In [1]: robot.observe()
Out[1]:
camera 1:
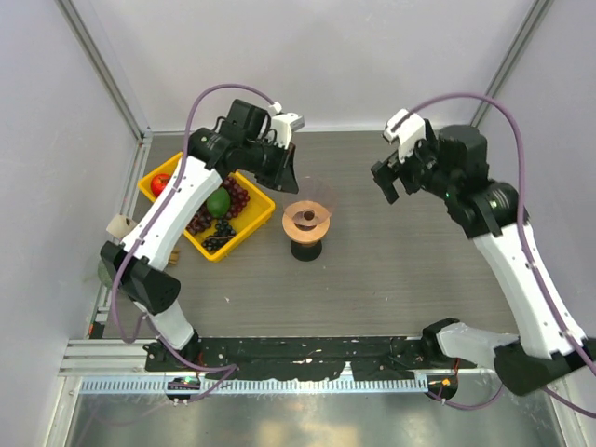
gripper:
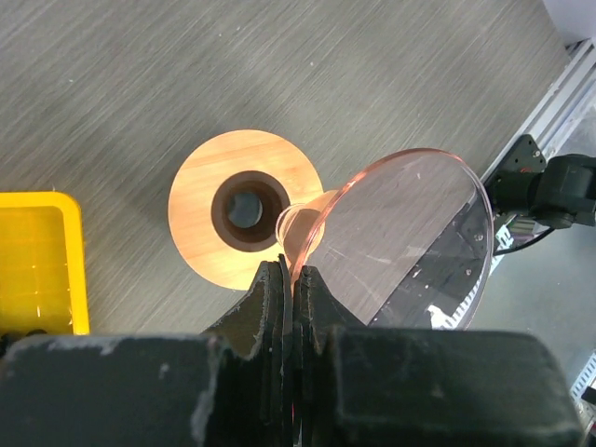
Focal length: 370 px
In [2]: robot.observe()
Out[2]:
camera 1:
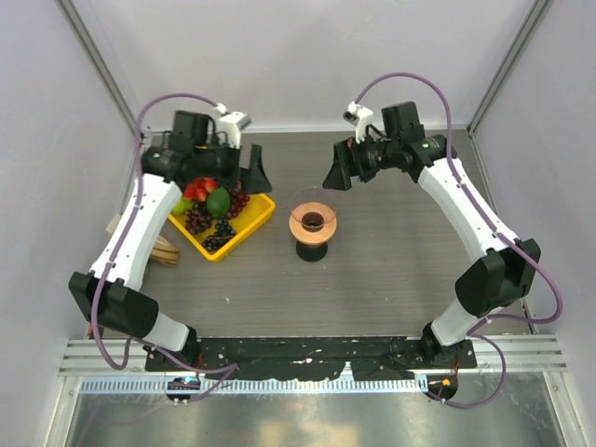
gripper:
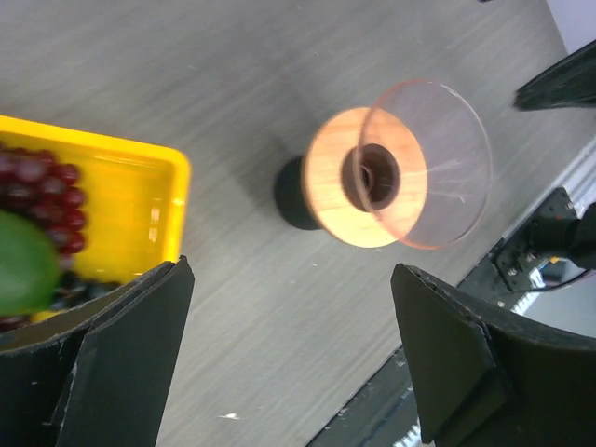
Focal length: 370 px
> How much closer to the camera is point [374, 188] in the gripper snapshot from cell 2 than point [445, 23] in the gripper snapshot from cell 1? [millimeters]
167
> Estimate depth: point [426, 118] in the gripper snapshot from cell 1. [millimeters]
499
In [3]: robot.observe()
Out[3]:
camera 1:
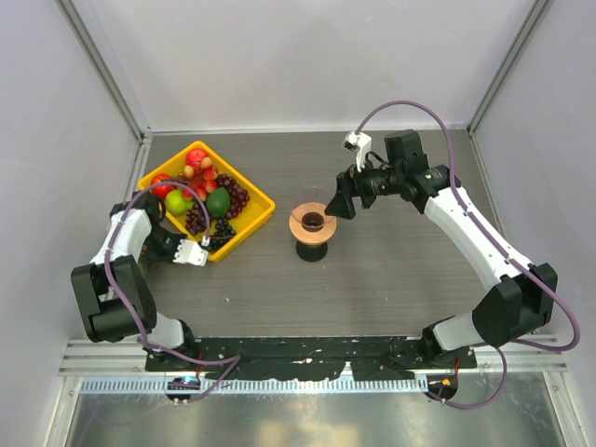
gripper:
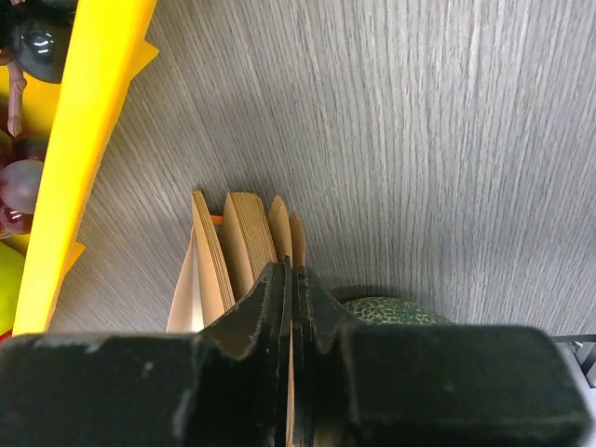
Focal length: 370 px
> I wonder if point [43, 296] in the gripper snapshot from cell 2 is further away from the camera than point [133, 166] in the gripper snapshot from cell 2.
No
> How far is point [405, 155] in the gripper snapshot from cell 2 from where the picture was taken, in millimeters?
325
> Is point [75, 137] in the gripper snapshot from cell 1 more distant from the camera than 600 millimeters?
No
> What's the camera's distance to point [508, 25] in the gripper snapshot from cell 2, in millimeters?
575
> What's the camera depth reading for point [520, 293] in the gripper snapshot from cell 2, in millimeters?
587
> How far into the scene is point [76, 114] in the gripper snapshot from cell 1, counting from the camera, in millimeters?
345
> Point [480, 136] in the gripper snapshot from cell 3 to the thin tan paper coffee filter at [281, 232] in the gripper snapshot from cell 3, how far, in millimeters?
97
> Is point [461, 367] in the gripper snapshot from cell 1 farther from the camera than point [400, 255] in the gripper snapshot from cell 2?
No
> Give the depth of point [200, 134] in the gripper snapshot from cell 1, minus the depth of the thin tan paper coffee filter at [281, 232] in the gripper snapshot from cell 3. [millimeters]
219
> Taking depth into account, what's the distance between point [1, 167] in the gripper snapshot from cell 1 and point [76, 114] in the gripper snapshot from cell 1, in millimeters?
81
